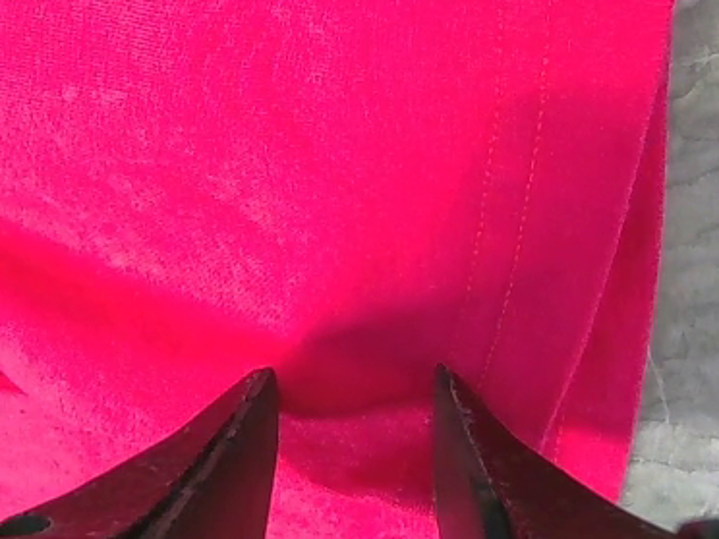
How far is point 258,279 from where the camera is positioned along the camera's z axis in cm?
13.8

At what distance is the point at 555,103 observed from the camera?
0.11 meters

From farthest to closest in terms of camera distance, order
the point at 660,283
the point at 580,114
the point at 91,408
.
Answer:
the point at 91,408 > the point at 660,283 > the point at 580,114

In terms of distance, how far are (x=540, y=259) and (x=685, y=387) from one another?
1.75 inches

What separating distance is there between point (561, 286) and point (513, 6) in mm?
44

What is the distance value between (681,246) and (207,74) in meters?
0.08

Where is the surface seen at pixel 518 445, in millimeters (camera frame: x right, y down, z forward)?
(22, 24, 103)

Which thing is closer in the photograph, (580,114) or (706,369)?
(580,114)

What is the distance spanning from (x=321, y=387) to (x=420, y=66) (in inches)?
2.59

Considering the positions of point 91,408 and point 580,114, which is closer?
point 580,114

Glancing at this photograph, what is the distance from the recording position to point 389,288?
0.13 m

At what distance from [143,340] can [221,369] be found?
1.7 centimetres

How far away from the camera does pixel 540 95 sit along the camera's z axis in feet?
0.36

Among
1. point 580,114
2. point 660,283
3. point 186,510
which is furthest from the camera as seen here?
point 660,283

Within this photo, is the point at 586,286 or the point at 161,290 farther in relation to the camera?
the point at 161,290

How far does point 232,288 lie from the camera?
0.14 m

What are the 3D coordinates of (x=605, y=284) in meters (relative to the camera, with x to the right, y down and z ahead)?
(0.040, 0.003, 0.122)

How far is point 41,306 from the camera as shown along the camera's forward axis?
15.4cm

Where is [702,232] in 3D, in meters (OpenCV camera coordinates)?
(0.058, -0.006, 0.126)

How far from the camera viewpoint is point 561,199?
4.55 inches

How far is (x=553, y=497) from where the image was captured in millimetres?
84

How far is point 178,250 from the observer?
14.1 centimetres
